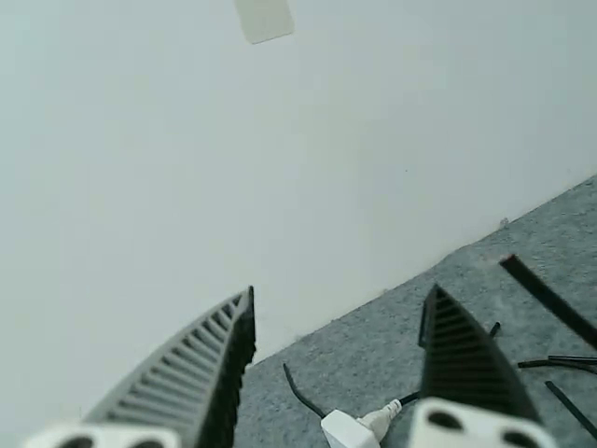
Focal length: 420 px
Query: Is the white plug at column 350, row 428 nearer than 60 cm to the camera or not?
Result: Yes.
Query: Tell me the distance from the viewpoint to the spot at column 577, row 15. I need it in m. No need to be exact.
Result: 0.53
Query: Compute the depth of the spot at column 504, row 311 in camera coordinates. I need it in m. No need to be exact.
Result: 0.39
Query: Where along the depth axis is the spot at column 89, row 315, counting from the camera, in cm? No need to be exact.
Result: 43
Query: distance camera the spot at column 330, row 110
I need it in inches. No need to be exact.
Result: 19
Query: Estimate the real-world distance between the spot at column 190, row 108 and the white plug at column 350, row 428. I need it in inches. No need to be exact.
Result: 13
